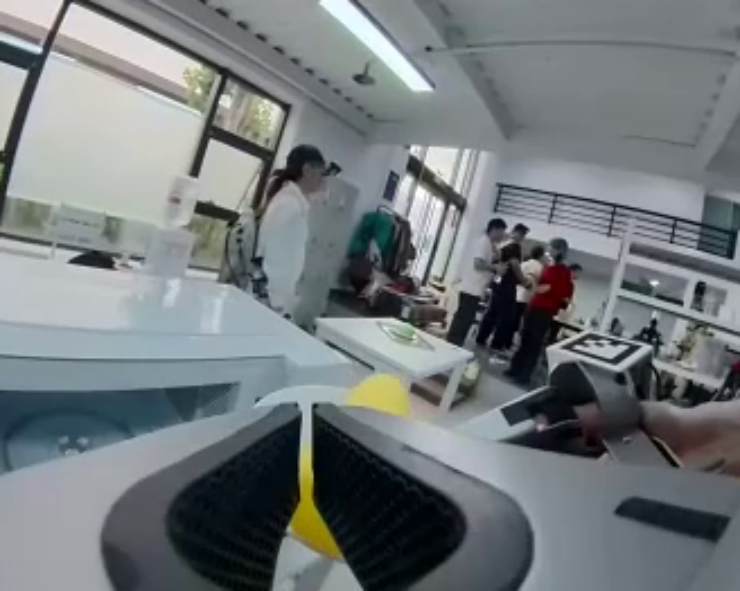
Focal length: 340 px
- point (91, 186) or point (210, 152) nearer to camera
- Point (91, 186)
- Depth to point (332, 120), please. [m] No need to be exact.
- Approximately 4.1 m
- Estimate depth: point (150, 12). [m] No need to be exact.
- Approximately 1.9 m
